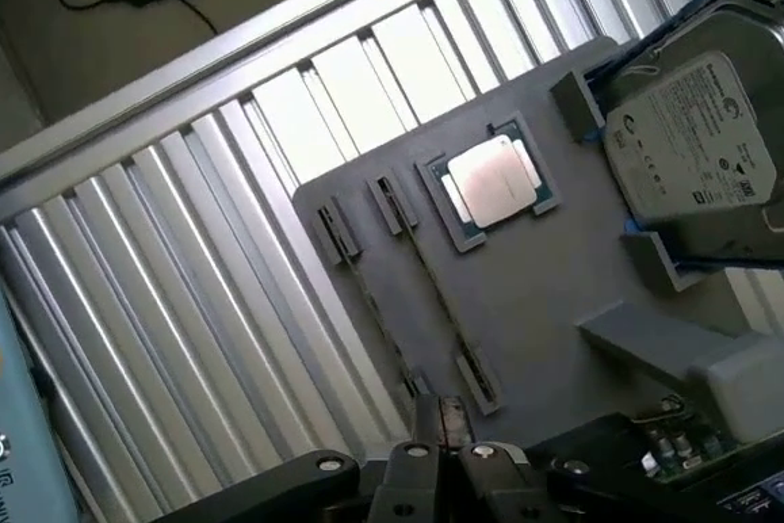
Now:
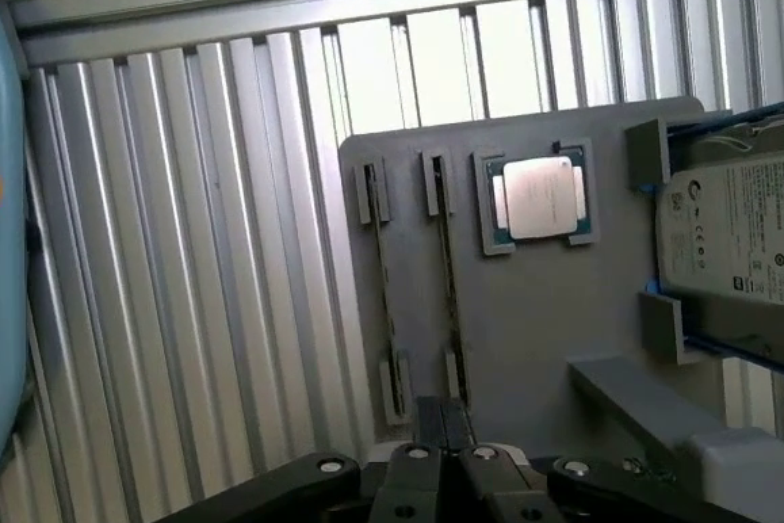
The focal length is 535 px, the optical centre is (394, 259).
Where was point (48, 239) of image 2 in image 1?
[59, 381]
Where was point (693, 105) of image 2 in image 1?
[606, 43]
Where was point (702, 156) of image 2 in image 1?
[623, 90]
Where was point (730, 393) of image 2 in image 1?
[745, 299]
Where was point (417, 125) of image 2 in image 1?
[357, 154]
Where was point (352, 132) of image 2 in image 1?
[299, 182]
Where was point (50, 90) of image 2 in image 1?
[16, 242]
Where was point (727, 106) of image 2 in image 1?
[639, 32]
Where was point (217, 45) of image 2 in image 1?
[150, 148]
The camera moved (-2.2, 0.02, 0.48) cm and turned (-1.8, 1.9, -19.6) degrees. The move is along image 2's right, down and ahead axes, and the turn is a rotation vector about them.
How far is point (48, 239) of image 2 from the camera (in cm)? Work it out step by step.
In image 1: (59, 381)
Lens distortion: small
Without the rotation = (59, 381) rotated by (1.8, -1.9, 19.6) degrees = (16, 242)
Disparity in x = 16 - 48 = -32 px
Pixels from centre = 16 - 394 = -378 px
Depth = (focal length * move right - pixels from centre * move ahead) / disparity = (535 * (-2.2) - (-378) * 0.48) / (-32) = (-1177 - (-181.44)) / (-32) = -995.56 / (-32) = 31.1 cm
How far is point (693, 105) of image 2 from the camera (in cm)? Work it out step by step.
In image 1: (606, 43)
Lens distortion: small
Without the rotation = (606, 43) rotated by (1.8, -1.9, 19.6) degrees = (651, 108)
Disparity in x = 651 - 693 = -42 px
Pixels from centre = 651 - 394 = 257 px
Depth = (focal length * move right - pixels from centre * move ahead) / disparity = (535 * (-2.2) - 257 * 0.48) / (-42) = (-1177 - 123.36) / (-42) = -1300.36 / (-42) = 31.0 cm
